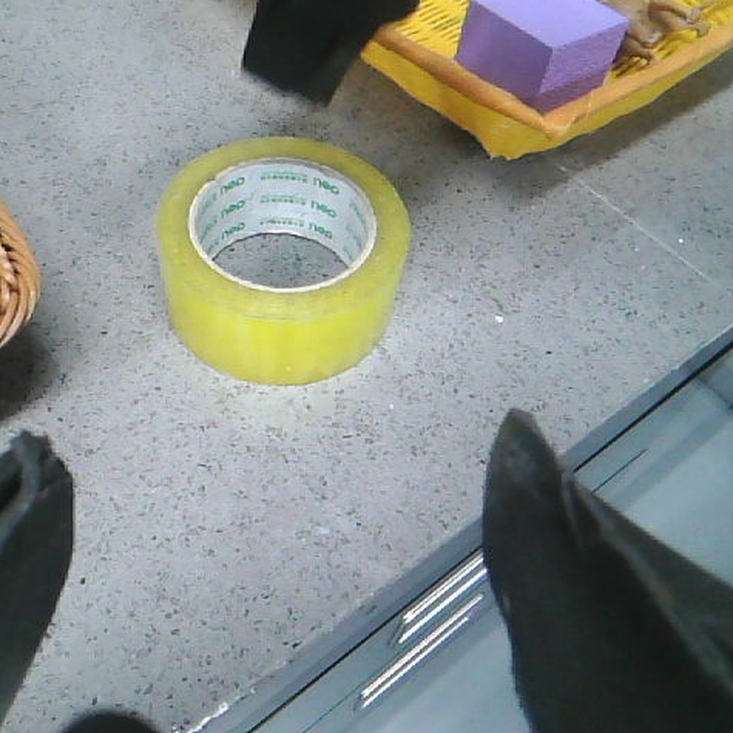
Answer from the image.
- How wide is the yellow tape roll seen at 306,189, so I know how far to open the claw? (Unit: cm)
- roughly 10.1 cm
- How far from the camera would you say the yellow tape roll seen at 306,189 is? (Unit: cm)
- roughly 36.6 cm
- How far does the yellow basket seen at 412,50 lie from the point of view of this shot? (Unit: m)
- roughly 0.383 m
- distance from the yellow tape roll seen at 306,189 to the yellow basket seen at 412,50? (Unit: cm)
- roughly 9.2 cm
